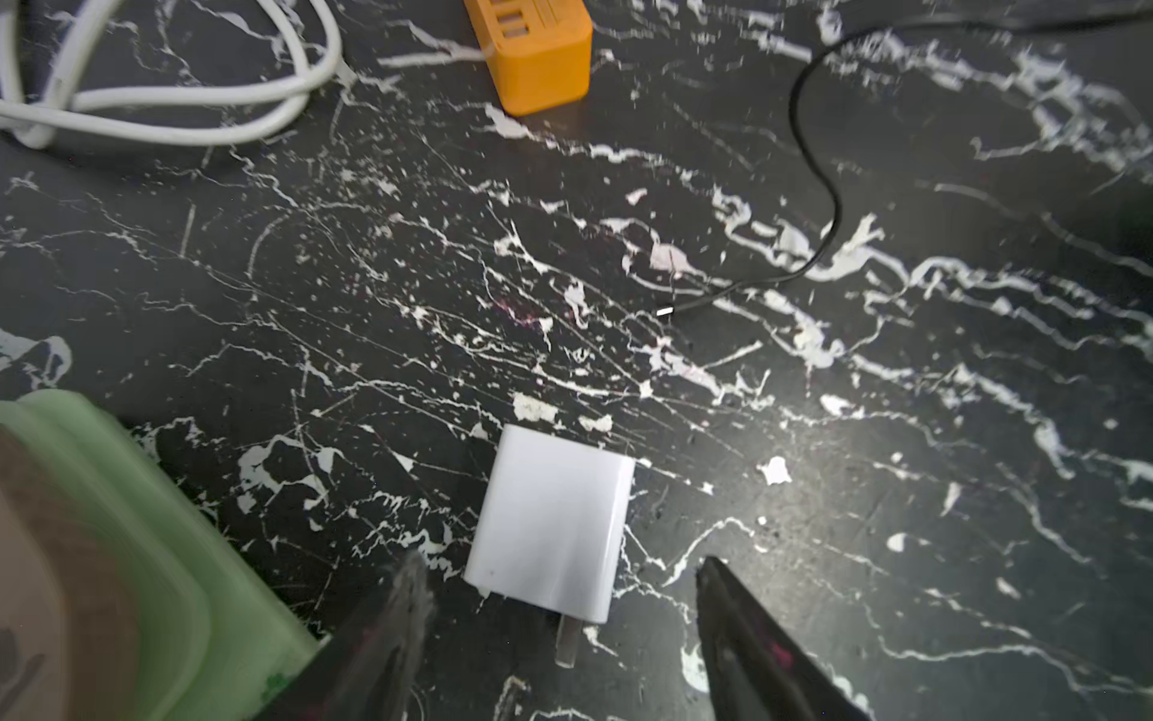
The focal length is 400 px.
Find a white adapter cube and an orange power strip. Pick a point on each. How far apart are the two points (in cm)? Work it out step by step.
White adapter cube: at (550, 527), depth: about 13.6 cm
Orange power strip: at (534, 36), depth: about 19.1 cm
Gap across the image: about 19.5 cm
Depth gap = 19.1 - 13.6 = 5.5 cm
Total distance = sqrt(gap across the image^2 + depth gap^2) = sqrt(19.5^2 + 5.5^2) = 20.3 cm
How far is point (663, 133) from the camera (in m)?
0.214
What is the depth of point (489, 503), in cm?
13.8
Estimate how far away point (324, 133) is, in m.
0.213
